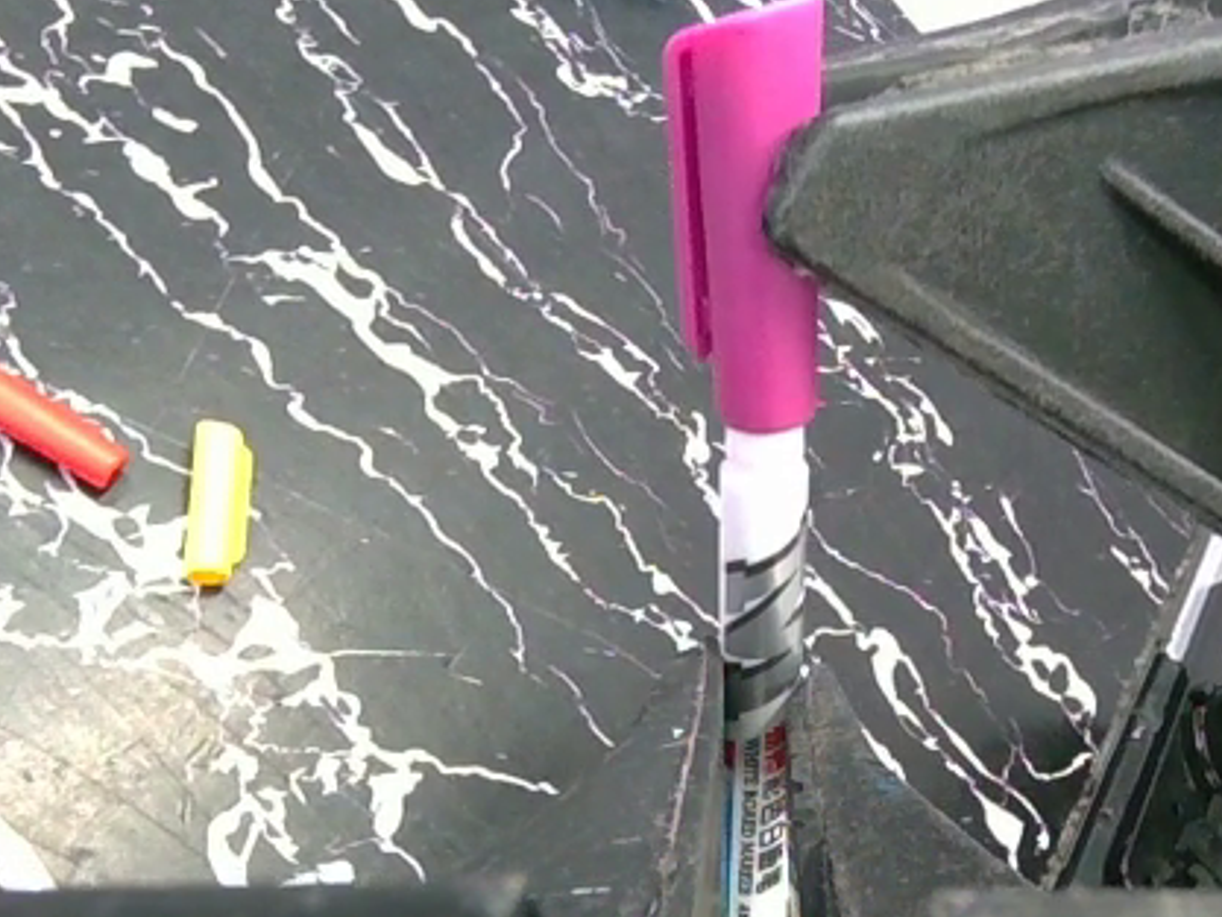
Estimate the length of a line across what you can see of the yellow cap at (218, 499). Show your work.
True size ≈ 4.3 cm
Endpoints: (211, 583), (226, 422)
Apparent size = √((226 − 211)² + (583 − 422)²) = 162 px
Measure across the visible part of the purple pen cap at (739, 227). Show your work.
True size ≈ 4.1 cm
Endpoints: (735, 425), (744, 12)
Apparent size = √((744 − 735)² + (425 − 12)²) = 413 px
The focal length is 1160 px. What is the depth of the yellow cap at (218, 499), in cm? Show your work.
Distance from the camera = focal length × true size ÷ apparent size = 1160 × 4.3 ÷ 162 = 30.8 cm
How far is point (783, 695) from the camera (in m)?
0.140
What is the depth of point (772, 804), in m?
0.149
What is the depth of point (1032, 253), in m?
0.116
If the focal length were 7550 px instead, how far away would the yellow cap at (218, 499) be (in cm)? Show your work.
Distance from the camera = focal length × true size ÷ apparent size = 7550 × 4.3 ÷ 162 = 200.4 cm
